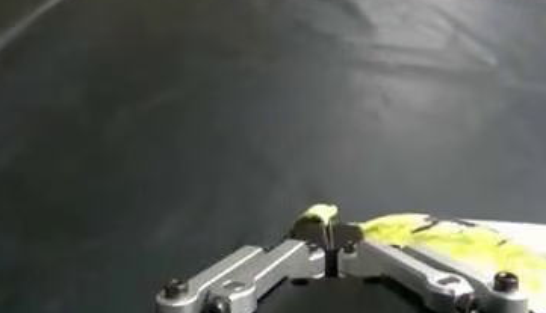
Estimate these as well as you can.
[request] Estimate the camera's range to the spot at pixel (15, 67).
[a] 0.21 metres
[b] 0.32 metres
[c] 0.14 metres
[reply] b
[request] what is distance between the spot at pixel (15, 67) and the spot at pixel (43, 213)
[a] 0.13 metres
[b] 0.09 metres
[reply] a
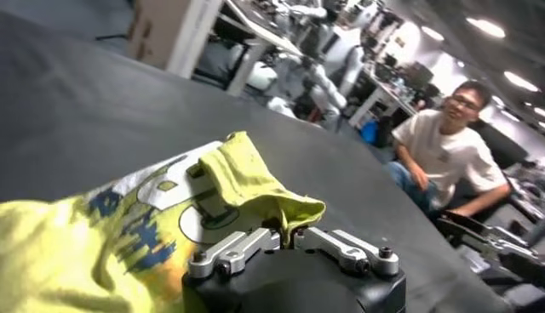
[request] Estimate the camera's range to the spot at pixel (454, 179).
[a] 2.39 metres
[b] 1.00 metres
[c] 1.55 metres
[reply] c
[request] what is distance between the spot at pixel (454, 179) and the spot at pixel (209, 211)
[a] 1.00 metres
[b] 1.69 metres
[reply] b
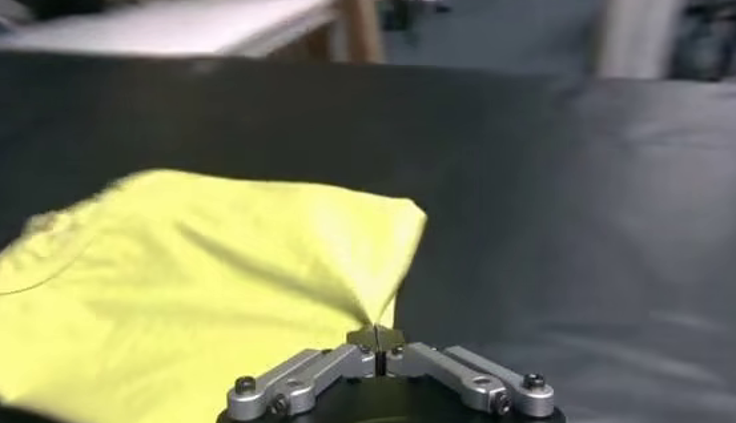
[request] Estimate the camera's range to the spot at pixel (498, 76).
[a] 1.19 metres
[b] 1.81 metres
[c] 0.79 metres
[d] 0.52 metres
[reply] d
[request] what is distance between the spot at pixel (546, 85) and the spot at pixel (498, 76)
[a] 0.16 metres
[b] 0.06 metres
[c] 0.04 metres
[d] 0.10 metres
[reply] b
